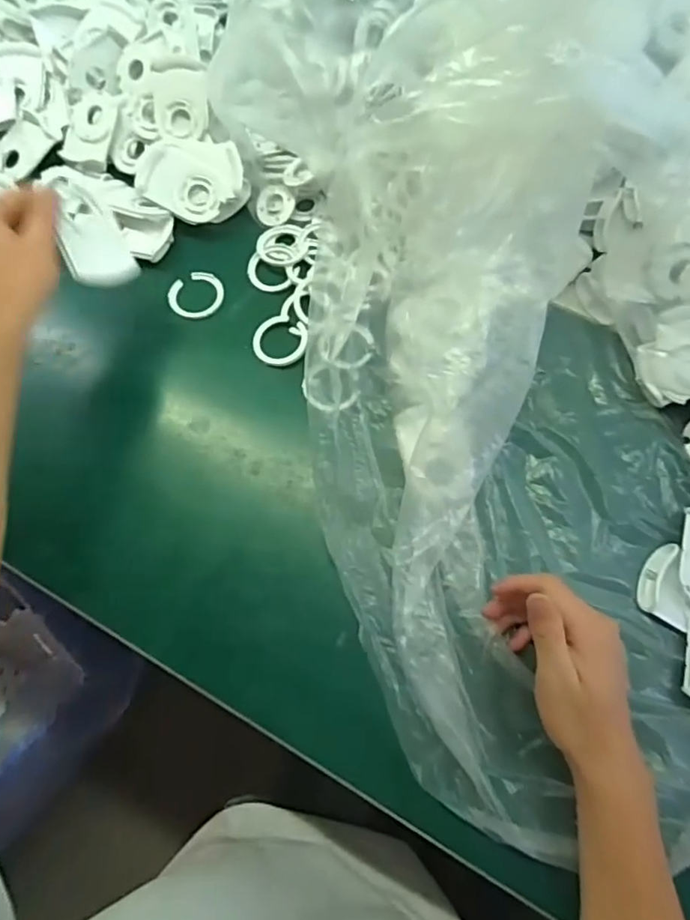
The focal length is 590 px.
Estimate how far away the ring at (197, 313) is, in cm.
57.9
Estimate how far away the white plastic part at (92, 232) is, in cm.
49.1
